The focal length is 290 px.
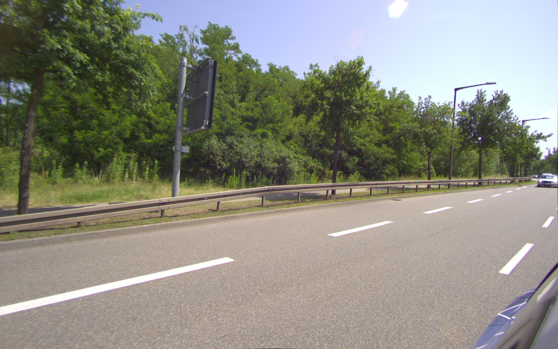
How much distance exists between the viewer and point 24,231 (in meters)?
6.09

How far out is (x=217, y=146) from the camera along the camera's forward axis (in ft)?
57.9

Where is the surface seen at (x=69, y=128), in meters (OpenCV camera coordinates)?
(-11.11, -2.19, 15.61)

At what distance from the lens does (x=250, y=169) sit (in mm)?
18166

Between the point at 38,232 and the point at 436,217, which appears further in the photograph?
the point at 436,217

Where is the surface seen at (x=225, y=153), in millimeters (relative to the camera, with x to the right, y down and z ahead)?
(-3201, -1059, 18585)

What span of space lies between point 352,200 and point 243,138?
847 cm

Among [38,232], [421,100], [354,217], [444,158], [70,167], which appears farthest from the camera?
[444,158]

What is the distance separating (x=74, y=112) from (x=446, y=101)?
84.1 feet

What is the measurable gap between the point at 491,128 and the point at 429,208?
24.0 metres

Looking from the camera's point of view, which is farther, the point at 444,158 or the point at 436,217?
the point at 444,158

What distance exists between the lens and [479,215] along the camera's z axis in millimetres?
10252

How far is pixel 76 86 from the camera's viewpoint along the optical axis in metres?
7.12

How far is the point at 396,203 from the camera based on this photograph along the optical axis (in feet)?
44.4

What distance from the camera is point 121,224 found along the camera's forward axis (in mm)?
7054

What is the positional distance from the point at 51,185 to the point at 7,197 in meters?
2.97

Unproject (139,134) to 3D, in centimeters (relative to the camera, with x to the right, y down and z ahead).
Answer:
(-811, -212, 1718)

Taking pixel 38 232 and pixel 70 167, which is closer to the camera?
pixel 38 232

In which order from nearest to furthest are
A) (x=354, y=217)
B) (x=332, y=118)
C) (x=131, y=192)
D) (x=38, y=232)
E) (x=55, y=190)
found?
(x=38, y=232) → (x=354, y=217) → (x=55, y=190) → (x=131, y=192) → (x=332, y=118)

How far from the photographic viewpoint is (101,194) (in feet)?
37.0

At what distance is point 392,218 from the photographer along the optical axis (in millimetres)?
9281

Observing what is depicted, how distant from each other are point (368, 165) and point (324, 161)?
5152 mm

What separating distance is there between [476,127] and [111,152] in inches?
1284
